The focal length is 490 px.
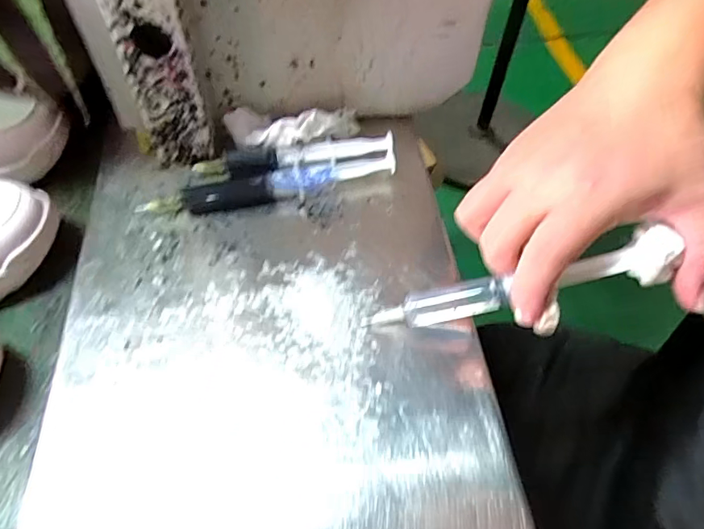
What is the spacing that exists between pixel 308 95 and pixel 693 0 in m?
0.242

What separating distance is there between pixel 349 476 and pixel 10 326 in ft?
0.771

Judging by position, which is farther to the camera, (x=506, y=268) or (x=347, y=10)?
(x=347, y=10)

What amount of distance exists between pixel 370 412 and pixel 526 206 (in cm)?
13.5

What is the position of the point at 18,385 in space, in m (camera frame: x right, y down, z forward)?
(-0.198, 0.071, 0.290)

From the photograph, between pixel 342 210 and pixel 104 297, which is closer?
pixel 104 297

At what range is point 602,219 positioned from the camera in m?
0.227

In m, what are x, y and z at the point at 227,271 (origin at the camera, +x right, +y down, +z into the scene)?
(-0.078, 0.004, 0.308)

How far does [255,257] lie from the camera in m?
0.314

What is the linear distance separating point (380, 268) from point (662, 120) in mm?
169

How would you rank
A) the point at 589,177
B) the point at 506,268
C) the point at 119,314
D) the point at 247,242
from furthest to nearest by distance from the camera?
the point at 247,242 > the point at 119,314 > the point at 506,268 > the point at 589,177

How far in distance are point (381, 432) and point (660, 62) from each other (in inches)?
9.30

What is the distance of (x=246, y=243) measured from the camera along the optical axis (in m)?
0.320

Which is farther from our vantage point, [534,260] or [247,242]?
[247,242]

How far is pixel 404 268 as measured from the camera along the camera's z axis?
1.046 feet

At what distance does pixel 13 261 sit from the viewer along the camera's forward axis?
0.308m

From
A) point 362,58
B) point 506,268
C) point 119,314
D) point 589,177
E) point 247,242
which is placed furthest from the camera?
point 362,58

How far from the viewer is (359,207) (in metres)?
0.344

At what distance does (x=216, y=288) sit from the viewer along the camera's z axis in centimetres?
30.1

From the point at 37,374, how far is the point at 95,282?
0.209ft

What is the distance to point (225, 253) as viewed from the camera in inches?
12.41

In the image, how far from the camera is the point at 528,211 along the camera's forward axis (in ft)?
0.810

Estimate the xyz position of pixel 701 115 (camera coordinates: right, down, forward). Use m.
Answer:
(0.166, -0.071, 0.234)
